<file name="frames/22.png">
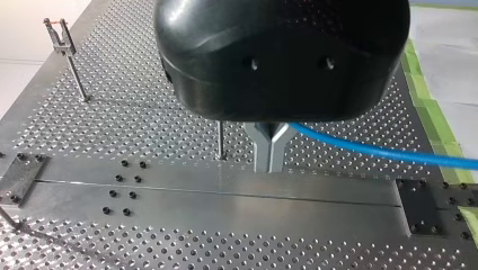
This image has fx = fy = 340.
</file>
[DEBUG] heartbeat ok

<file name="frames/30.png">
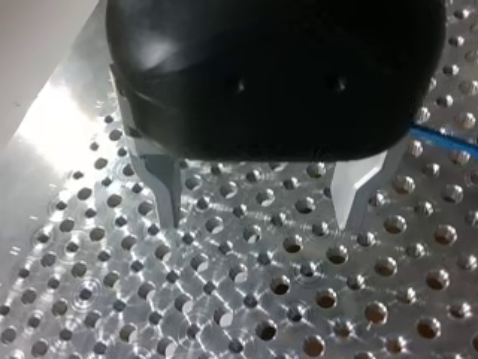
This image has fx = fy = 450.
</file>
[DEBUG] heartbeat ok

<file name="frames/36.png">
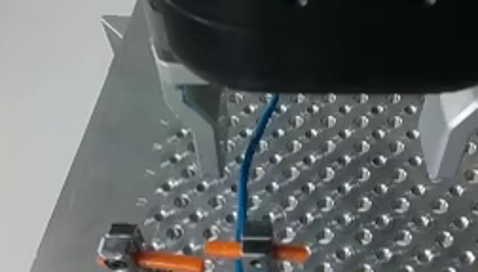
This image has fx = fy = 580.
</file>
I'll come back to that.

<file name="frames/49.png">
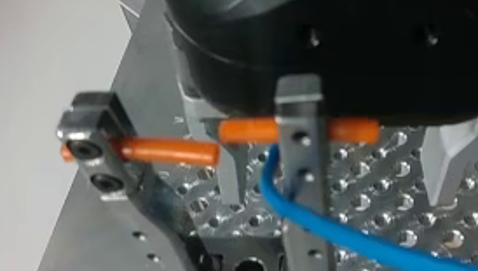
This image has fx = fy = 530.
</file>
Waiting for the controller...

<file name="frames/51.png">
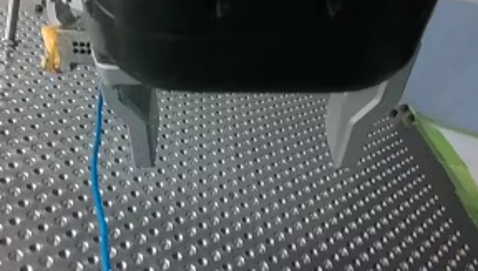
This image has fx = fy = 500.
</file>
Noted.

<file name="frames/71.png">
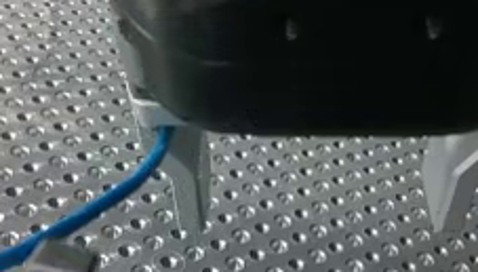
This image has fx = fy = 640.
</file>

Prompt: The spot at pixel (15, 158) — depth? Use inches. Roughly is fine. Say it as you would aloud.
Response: thirteen inches

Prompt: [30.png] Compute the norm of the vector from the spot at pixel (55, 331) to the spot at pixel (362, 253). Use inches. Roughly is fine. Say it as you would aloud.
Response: six inches

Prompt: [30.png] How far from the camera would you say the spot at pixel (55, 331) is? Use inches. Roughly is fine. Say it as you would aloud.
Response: eight inches

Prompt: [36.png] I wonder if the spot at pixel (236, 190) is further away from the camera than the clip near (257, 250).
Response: yep

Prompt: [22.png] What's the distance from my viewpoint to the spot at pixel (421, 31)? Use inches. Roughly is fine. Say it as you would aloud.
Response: thirty-six inches

